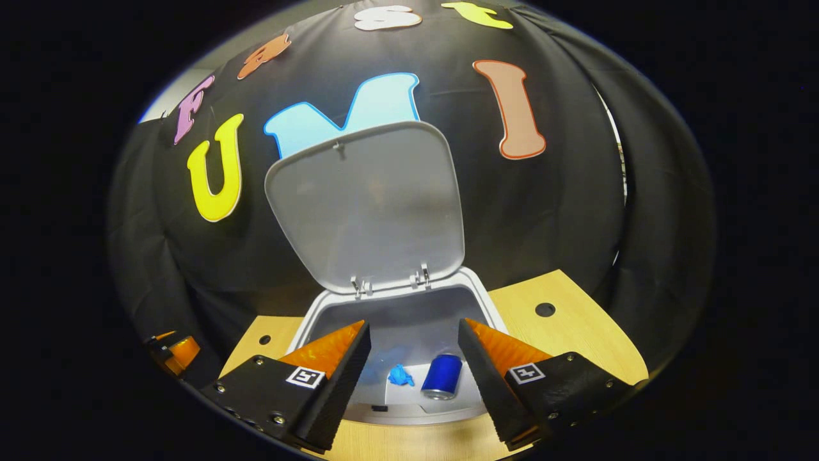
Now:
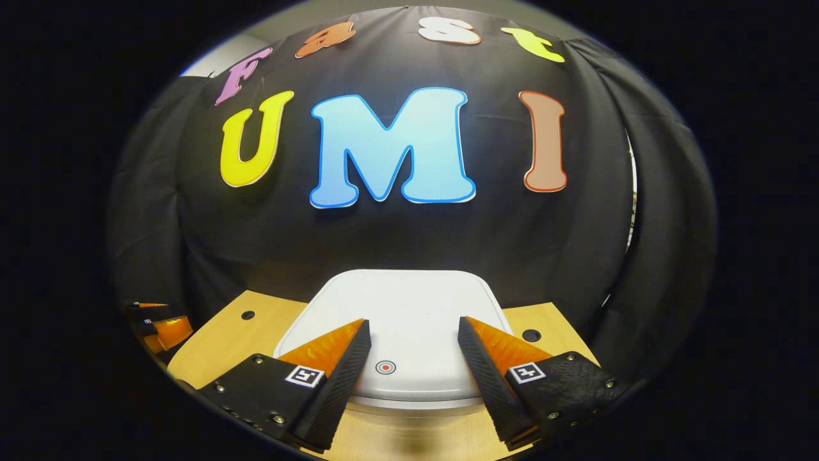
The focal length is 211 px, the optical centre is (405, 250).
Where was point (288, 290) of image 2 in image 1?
[295, 307]
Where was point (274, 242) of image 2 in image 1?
[267, 264]
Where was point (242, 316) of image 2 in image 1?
[260, 342]
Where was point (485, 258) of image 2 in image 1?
[479, 237]
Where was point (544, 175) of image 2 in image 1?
[520, 141]
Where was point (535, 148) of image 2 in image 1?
[503, 115]
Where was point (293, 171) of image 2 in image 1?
[263, 192]
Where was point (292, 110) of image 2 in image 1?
[245, 132]
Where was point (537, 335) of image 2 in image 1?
[551, 308]
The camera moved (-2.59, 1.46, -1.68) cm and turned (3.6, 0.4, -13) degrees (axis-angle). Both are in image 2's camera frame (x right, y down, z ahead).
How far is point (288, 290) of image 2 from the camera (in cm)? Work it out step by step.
In image 1: (295, 307)
Lens distortion: too large to triangulate
Depth by eye ≈ 61.9 cm
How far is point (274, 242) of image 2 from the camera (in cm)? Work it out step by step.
In image 1: (267, 264)
Lens distortion: too large to triangulate
Depth by eye ≈ 51.6 cm
